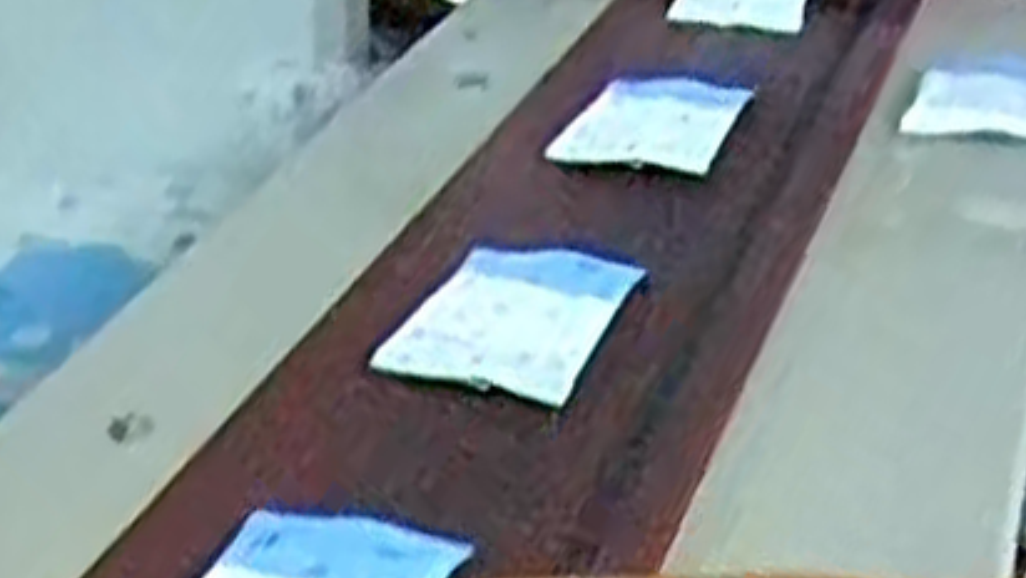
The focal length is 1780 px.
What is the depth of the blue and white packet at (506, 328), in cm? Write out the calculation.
Edge pixels: (370, 369), (644, 270)
Actual span ~ 13.1 cm
Span in the image = sqrt((644 - 370)**2 + (369 - 270)**2) = 291 px
Depth = focal length * actual span / span in the image = 1780 * 13.1 / 291 = 80.1 cm
